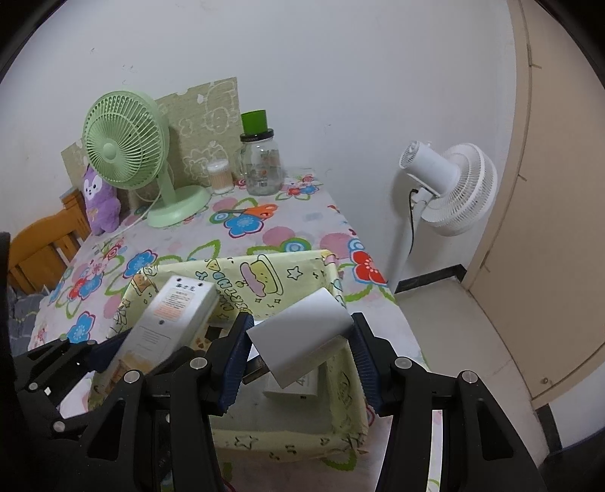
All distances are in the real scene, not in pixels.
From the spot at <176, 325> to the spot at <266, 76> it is 57.0 centimeters.
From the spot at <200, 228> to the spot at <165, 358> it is 35.0 centimeters.
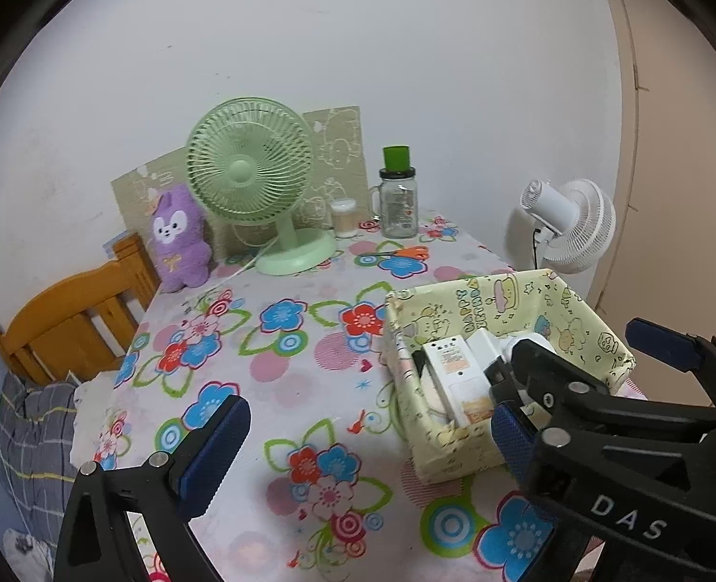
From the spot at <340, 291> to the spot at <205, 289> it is 29.3 centimeters.
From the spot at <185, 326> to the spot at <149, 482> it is 45.8 centimeters.
